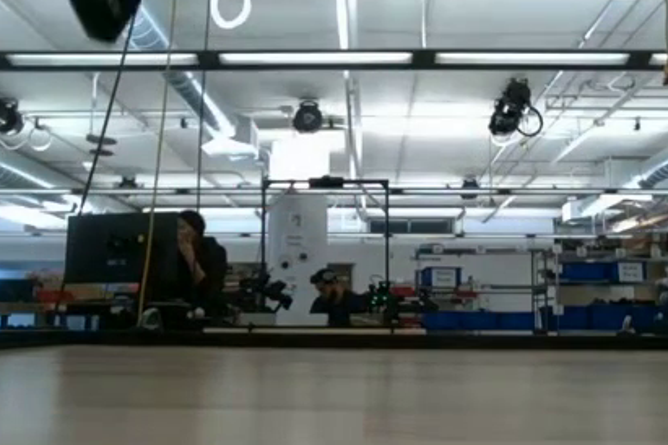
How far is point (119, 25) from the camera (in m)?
0.446
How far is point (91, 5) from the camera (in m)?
0.413
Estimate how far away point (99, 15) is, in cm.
41.8
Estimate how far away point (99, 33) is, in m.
0.434
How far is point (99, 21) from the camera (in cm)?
42.1
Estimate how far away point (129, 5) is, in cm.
45.1
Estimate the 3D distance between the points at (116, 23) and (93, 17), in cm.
3.0
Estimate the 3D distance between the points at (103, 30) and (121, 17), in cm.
2.6
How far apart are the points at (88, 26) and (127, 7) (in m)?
0.039
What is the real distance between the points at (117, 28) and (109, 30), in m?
0.011
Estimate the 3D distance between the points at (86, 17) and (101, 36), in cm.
1.9
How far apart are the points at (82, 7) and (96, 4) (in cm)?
2.8
